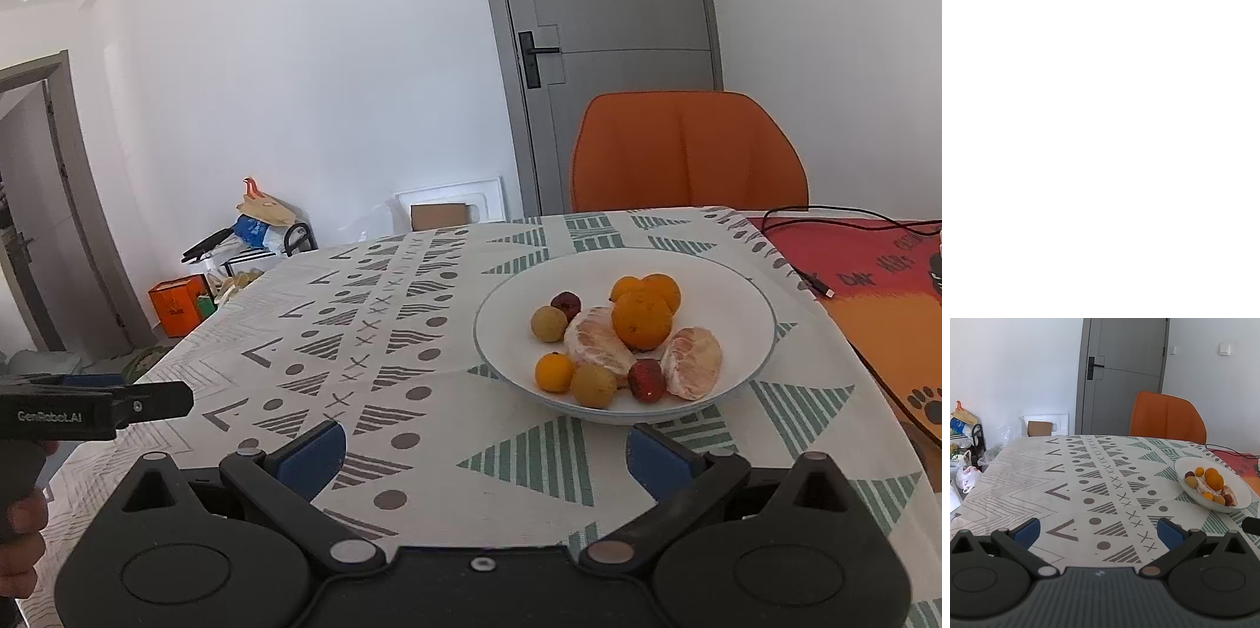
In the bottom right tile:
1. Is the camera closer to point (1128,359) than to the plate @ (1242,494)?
nope
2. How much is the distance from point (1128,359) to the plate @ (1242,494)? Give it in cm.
about 164.9 cm
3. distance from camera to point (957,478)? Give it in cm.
about 111.3 cm
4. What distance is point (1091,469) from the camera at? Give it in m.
about 0.383 m
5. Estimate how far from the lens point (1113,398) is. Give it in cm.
about 167.0 cm
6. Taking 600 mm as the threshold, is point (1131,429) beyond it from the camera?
yep
